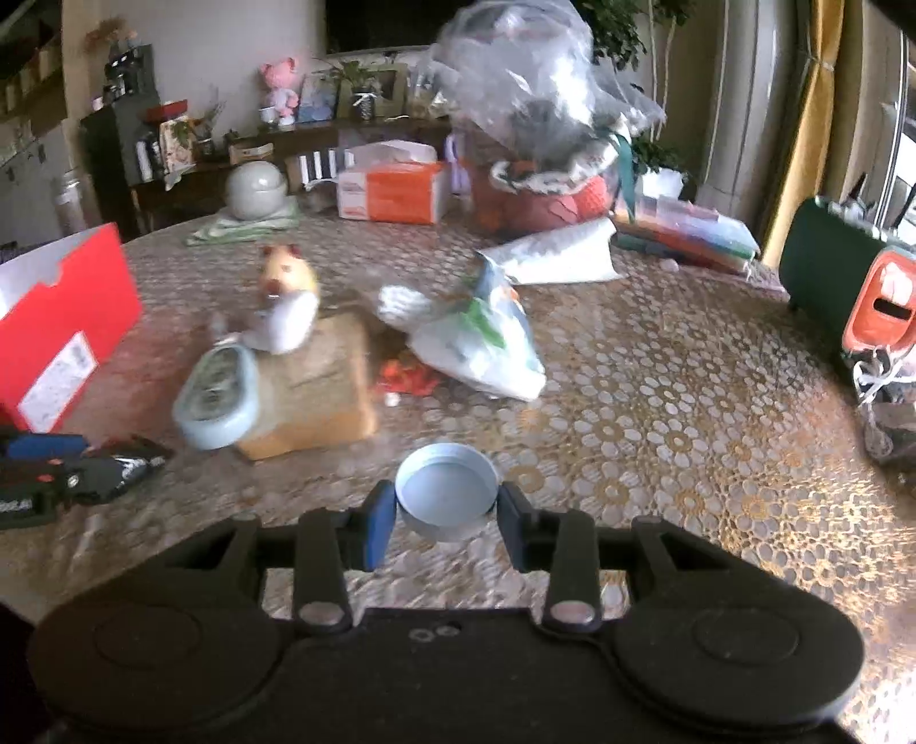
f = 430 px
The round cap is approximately 36 mm in width.
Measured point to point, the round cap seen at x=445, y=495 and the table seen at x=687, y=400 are 219 mm apart.
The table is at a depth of 277 mm.
